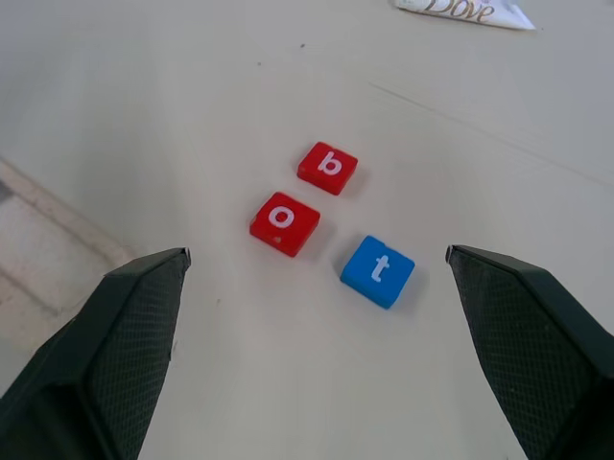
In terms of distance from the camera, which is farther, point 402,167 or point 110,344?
point 402,167

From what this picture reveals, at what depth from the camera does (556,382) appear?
0.06 meters

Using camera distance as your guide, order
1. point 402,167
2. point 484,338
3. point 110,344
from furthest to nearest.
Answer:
point 402,167
point 484,338
point 110,344

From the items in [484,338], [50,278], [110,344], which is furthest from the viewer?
[50,278]

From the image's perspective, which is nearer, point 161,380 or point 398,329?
point 161,380

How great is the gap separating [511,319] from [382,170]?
0.604ft

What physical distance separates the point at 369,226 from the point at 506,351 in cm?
15.0

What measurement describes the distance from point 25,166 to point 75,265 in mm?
80

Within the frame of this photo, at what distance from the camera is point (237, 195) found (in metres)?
0.23

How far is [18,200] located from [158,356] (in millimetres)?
180

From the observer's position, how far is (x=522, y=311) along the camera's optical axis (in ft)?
0.23

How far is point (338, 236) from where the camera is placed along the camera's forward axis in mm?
219

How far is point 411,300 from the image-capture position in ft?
0.65

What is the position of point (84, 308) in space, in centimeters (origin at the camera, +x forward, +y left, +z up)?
(6.7, 3.8, -1.4)

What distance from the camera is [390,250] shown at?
204 mm

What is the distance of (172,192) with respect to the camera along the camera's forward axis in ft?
0.73

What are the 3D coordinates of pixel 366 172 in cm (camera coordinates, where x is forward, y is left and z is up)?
(24.7, -4.2, 3.7)

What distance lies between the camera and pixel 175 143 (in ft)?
0.80

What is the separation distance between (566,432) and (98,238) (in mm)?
204

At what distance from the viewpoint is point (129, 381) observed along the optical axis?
0.220 feet

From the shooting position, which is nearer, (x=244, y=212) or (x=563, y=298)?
(x=563, y=298)

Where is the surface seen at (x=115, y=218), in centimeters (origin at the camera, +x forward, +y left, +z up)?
(20.5, 10.1, 0.6)

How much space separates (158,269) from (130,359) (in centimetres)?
2.1
